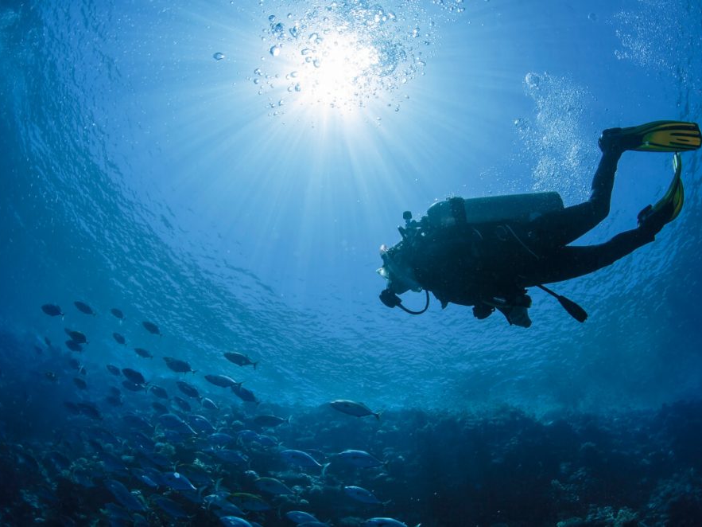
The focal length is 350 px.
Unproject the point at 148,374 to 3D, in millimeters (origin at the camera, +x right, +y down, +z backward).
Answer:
(-23259, 12779, -40736)

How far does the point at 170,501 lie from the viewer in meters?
7.44

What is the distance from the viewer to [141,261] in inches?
912

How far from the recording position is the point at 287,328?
25185 mm

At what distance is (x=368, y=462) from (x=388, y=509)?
344 cm

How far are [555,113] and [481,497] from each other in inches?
504

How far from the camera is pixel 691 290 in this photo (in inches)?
923

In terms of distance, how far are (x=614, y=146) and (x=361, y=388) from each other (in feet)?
104

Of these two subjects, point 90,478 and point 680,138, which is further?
point 90,478

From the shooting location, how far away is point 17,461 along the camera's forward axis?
43.9ft

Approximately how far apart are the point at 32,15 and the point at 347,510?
2177cm

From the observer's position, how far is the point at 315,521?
6760 mm

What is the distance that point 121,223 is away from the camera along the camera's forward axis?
2099 cm

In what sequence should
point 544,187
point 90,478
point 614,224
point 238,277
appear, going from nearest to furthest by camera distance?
point 90,478 → point 544,187 → point 614,224 → point 238,277

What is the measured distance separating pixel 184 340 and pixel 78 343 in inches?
763

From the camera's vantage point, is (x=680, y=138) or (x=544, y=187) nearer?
(x=680, y=138)

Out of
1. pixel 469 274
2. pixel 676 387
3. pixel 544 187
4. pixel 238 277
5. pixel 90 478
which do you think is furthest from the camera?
pixel 676 387

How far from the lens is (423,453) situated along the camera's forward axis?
1283 centimetres

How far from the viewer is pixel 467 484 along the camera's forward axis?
10.9m

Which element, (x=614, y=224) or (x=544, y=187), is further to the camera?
(x=614, y=224)

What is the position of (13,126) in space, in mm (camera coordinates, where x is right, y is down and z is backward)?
(-18201, -7378, -19352)

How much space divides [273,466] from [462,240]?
10.9 meters

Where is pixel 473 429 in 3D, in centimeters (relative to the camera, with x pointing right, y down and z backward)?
(485, 653, -1357)
